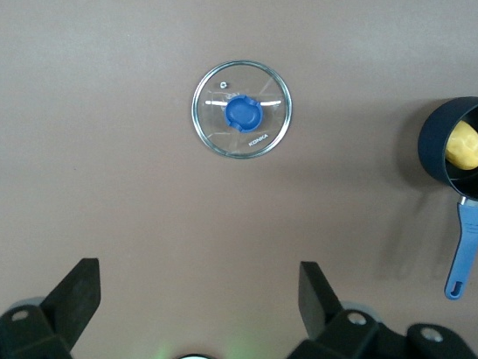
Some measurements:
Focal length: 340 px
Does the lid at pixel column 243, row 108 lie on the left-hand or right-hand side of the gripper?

Right.

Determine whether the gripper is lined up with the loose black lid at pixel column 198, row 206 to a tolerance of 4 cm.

The camera can't see the loose black lid from here.

